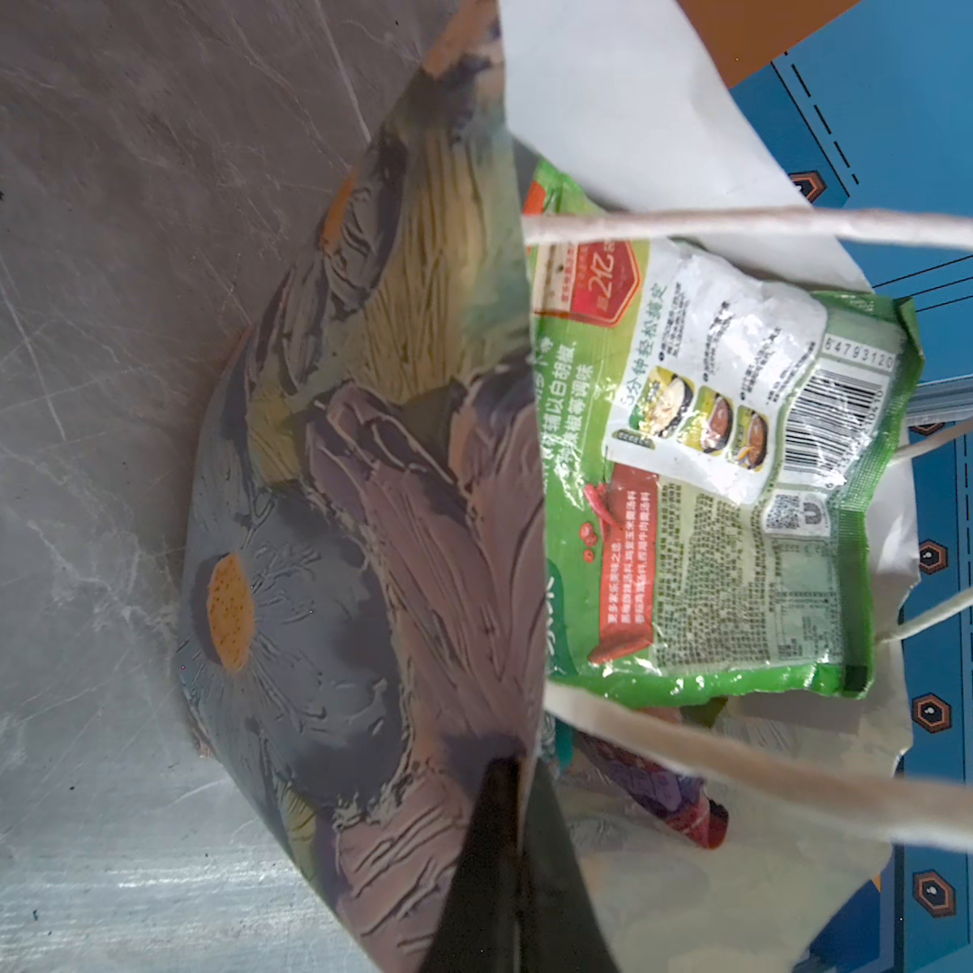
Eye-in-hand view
**Question:** left or right for the green packet seen at (723,390)
**Answer:** To center on the green packet seen at (723,390), the arm must translate right.

**Question:** As viewed from the wrist camera, by how much is the green packet seen at (723,390) above or below the gripper's line? (Unit: inches)
**Answer:** In tool coordinates, the vertical delta from the gripper's pointing axis to the green packet seen at (723,390) is 1.6 inches up.

